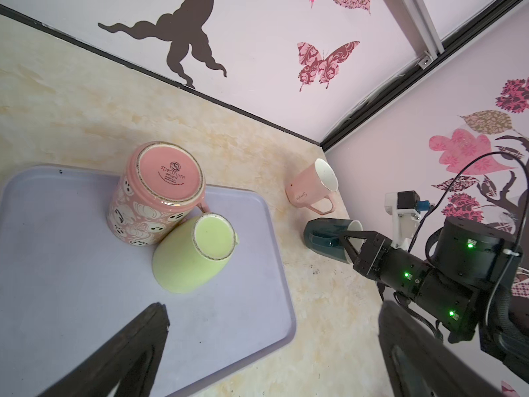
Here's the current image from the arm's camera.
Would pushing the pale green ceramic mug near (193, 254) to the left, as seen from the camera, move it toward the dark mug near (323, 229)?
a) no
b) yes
a)
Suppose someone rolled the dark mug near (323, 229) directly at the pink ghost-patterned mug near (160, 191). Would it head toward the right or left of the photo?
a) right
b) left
b)
